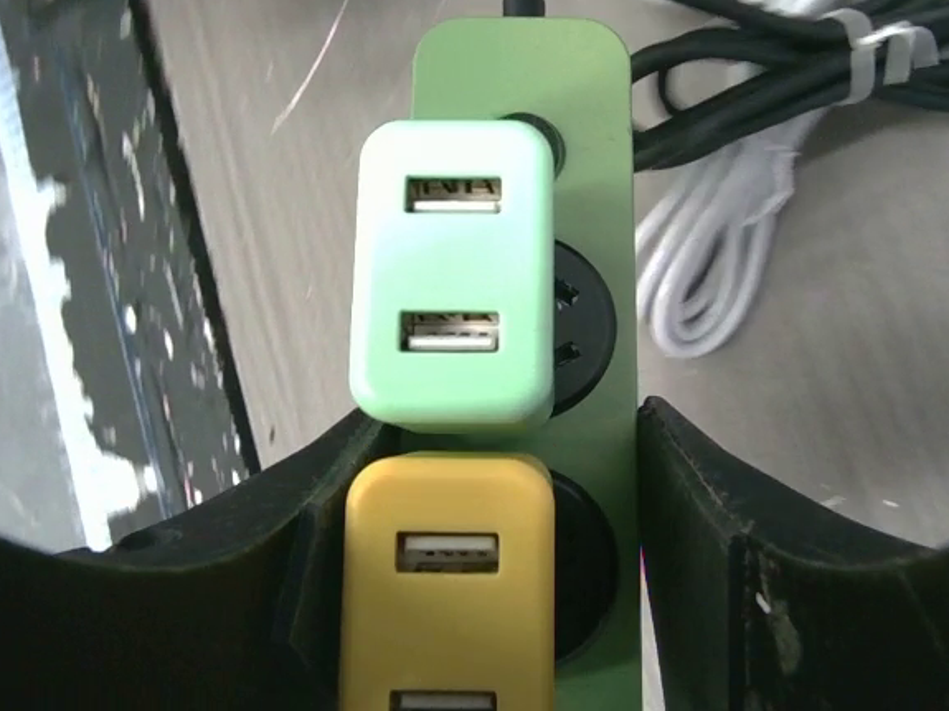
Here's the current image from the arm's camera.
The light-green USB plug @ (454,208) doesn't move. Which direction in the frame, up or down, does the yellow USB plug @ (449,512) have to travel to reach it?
up
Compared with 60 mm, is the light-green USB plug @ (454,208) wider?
no
